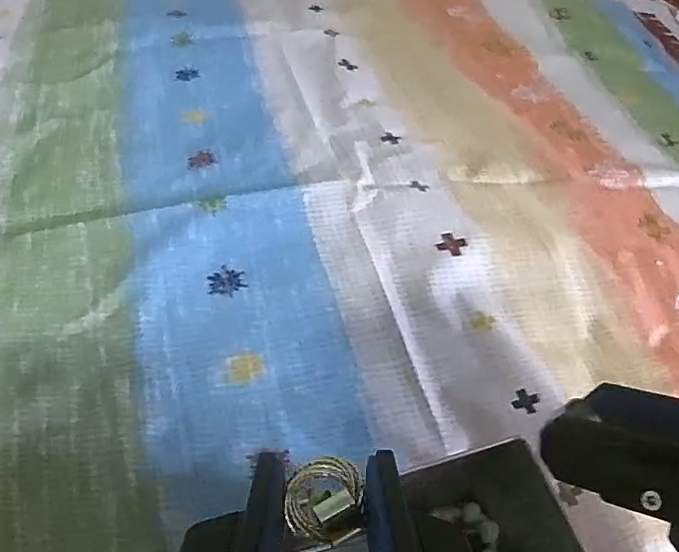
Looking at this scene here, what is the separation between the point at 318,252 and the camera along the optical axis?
0.38 m

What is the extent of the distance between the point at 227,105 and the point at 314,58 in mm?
109

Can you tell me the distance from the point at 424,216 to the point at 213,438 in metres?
0.21

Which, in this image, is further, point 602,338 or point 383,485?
point 602,338

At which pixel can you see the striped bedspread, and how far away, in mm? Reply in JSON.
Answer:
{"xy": [214, 226], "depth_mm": 379}

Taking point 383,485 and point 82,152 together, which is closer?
point 383,485

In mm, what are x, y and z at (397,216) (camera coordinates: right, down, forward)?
(38, -40, 405)

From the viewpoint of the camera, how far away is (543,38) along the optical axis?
2.177 feet

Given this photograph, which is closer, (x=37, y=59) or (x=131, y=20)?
(x=37, y=59)

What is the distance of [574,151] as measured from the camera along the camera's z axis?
0.50m

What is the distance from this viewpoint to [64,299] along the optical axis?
12.98 inches

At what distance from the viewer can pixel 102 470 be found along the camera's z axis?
0.27 metres

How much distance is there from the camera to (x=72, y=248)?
356 millimetres

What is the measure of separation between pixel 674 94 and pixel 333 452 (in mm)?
632

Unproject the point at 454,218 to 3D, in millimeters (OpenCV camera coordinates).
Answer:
(78, -40, 409)

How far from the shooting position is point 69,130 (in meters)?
0.43

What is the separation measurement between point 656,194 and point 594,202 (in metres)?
0.08

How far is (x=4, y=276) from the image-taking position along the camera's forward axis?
1.094 ft
